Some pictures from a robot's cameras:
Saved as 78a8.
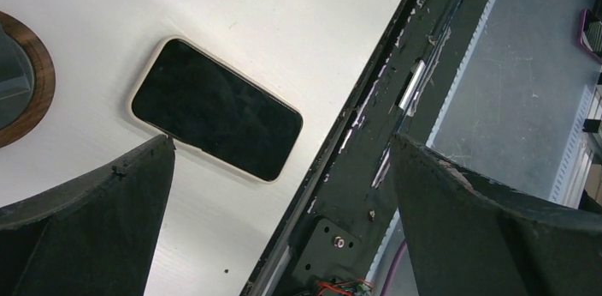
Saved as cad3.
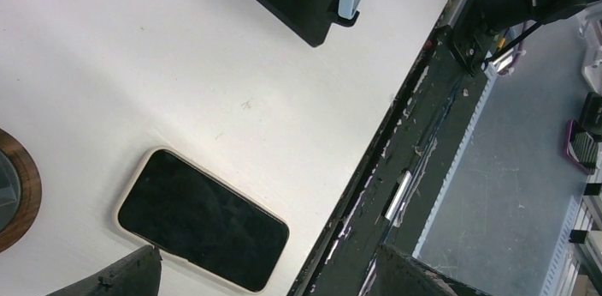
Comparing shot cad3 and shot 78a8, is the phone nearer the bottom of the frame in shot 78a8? no
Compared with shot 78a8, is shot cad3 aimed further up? yes
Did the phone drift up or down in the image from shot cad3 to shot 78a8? up
